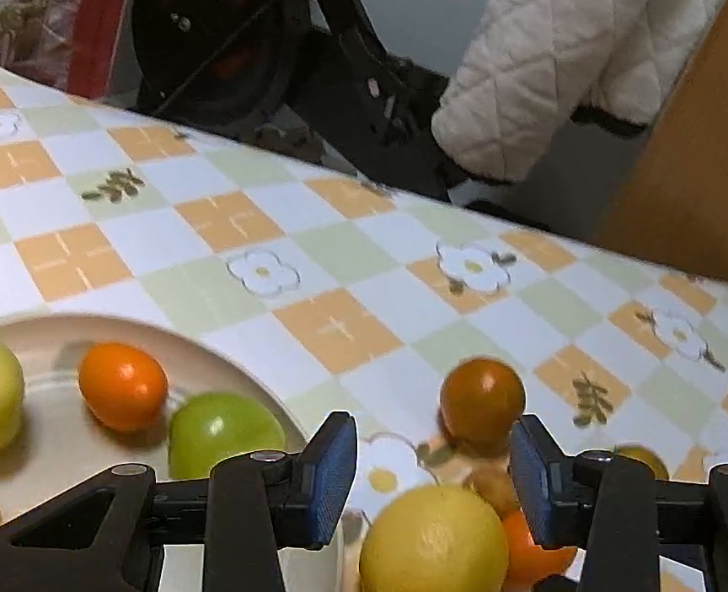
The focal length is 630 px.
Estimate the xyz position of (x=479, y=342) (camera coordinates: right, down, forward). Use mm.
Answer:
(71, 29, 385)

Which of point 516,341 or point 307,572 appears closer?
point 307,572

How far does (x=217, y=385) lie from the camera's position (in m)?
0.274

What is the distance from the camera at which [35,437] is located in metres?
0.237

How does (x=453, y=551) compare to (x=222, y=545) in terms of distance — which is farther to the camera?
(x=453, y=551)

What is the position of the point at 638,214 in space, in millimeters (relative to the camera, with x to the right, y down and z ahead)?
(318, -95, 680)

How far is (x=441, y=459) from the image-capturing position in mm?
306

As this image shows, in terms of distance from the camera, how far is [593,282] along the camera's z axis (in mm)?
482

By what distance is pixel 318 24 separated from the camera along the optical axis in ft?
3.782

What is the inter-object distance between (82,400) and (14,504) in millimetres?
60

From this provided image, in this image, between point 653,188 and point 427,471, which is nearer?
point 427,471

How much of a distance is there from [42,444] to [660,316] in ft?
1.470

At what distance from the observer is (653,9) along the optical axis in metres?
0.704

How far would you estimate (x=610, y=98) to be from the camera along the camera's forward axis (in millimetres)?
787

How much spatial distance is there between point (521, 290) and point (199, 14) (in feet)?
3.384

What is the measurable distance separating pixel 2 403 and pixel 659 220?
0.678 metres

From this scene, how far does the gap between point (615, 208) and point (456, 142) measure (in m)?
0.251

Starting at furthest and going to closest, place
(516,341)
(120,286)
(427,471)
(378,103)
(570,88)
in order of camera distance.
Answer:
(378,103) → (570,88) → (516,341) → (120,286) → (427,471)

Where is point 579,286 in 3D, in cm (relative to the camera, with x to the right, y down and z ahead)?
(16.7, -0.7, 47.2)

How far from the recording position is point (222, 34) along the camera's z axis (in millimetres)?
1164

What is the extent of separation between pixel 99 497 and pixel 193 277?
26.8 centimetres

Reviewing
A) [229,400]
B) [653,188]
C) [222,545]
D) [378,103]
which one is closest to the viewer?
[222,545]

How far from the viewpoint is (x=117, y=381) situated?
243 millimetres
